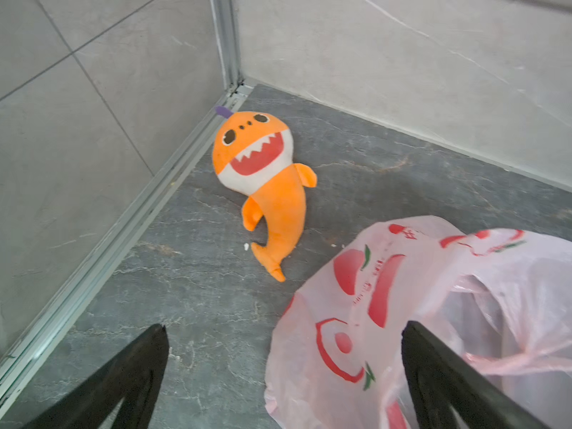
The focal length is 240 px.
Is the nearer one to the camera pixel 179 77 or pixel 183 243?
pixel 183 243

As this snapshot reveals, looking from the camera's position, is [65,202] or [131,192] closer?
[65,202]

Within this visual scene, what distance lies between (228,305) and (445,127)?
1.599 ft

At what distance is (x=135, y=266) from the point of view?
33.9cm

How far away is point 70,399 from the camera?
0.059 metres

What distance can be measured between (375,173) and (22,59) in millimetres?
471

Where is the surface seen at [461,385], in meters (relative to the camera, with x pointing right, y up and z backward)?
(0.046, -0.042, -0.065)

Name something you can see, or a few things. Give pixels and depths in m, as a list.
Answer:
- orange plush shark (265, 186): 0.325 m

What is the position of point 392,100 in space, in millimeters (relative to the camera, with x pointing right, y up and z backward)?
(209, 209, -462)

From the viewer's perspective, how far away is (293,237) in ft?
1.080

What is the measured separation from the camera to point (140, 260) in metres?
0.343

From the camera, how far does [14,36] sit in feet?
0.726

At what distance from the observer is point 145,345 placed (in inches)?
3.18

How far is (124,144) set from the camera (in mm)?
375

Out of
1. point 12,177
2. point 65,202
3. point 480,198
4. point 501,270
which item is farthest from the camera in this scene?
point 480,198

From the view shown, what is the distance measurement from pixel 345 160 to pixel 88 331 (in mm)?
441

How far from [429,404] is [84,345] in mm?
372

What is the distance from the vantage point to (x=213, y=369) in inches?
11.45
